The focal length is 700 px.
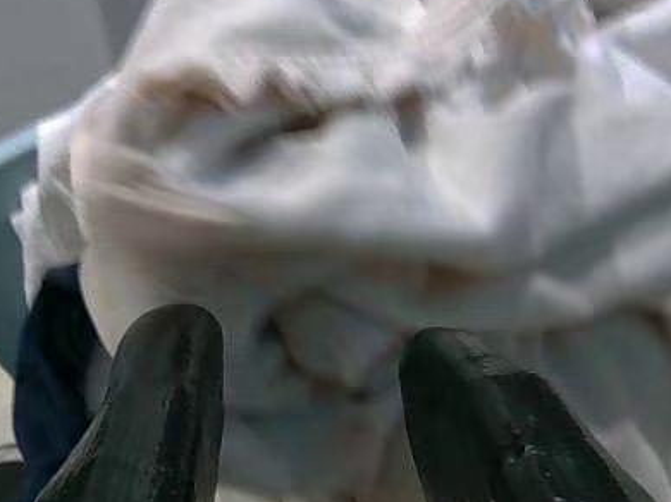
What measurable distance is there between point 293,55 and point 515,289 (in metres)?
0.069

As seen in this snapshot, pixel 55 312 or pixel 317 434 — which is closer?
pixel 317 434

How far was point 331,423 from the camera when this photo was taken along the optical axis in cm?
14.3

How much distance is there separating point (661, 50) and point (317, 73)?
134 millimetres

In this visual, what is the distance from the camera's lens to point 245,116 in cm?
13.7

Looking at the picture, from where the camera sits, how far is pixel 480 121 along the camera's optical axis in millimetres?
168

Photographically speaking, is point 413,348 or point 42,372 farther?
point 42,372

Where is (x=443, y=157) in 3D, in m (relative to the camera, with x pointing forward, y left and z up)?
(0.156, -0.023, 0.020)

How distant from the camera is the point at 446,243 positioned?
139 mm

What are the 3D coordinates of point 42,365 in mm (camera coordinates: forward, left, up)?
(276, 123, -48)

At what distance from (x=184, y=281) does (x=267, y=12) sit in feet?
0.232

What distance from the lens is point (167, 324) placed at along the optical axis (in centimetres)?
9.1

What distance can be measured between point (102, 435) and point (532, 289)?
0.109 metres

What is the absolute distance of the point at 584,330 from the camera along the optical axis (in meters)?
0.168

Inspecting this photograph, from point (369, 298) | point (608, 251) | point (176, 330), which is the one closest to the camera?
point (176, 330)

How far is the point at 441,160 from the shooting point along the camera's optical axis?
155mm

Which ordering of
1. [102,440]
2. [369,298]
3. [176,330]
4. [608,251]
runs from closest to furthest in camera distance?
1. [102,440]
2. [176,330]
3. [369,298]
4. [608,251]

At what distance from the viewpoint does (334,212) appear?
0.412 ft

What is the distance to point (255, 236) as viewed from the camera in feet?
0.399

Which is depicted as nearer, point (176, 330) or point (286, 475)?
point (176, 330)

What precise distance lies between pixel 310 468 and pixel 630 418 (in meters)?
0.080

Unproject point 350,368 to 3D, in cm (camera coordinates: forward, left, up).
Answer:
(13.5, -0.3, -2.3)
